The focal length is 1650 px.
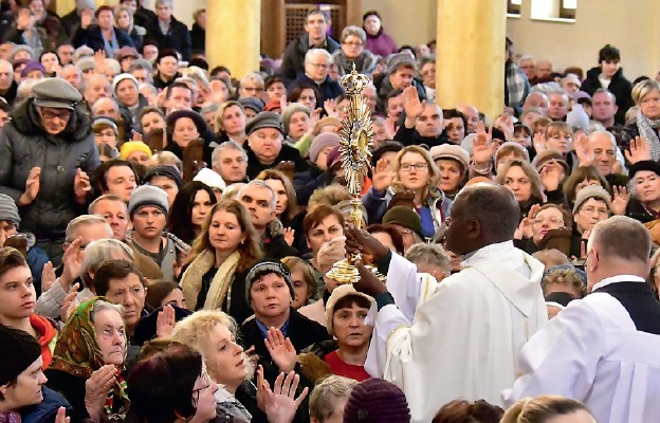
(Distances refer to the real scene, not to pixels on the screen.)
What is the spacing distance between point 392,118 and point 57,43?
6.33m

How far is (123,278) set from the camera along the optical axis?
320 inches

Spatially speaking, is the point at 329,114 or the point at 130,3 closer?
the point at 329,114

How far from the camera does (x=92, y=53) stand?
1881 cm

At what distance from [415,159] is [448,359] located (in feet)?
15.4

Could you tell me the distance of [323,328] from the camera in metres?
8.56

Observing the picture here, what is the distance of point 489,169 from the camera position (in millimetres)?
13359

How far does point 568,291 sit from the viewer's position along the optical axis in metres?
8.69

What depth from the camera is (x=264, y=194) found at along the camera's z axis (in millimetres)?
10453

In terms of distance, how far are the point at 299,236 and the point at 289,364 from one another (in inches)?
138

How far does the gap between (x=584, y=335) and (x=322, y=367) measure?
190cm

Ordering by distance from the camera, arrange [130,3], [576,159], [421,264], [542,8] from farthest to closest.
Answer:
[542,8], [130,3], [576,159], [421,264]

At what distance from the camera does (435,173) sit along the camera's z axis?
11305 mm

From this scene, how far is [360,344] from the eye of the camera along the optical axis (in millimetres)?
7961

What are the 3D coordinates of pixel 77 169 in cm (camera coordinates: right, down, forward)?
(-170, -28, 1112)

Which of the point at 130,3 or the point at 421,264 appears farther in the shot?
the point at 130,3

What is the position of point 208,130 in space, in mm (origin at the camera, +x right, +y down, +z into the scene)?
(-1010, -675, 13766)

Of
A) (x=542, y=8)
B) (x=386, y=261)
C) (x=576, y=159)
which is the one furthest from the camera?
(x=542, y=8)

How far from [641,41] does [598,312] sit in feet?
63.8

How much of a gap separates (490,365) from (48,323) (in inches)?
88.6

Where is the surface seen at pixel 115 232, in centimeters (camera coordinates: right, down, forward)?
(-130, 12, 1000)

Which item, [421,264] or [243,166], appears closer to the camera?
[421,264]

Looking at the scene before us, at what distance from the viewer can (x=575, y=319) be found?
6.30m
